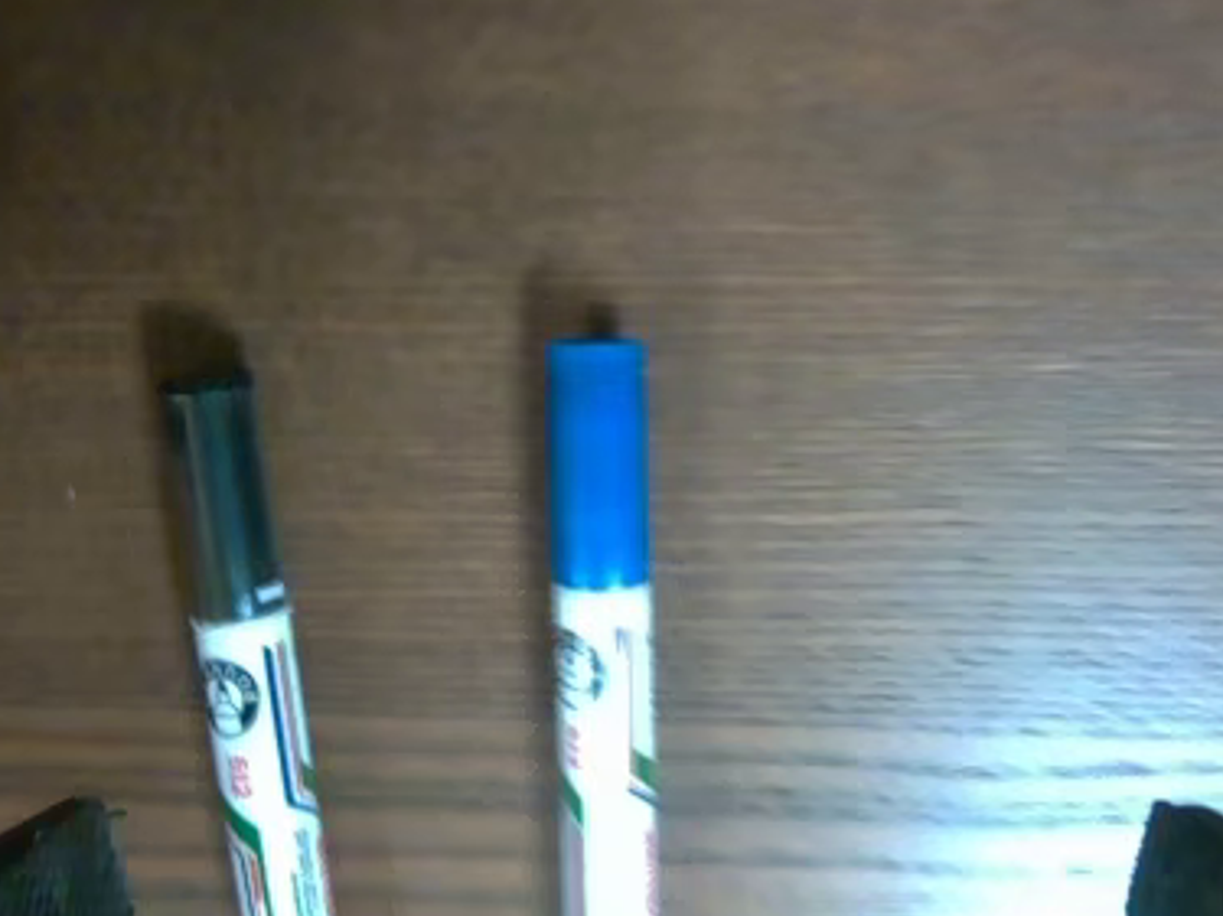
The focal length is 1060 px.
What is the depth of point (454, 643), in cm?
18.3
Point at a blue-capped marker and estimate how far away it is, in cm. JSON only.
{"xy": [595, 366], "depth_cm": 15.8}
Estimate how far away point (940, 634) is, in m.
0.184
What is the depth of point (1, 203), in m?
0.167
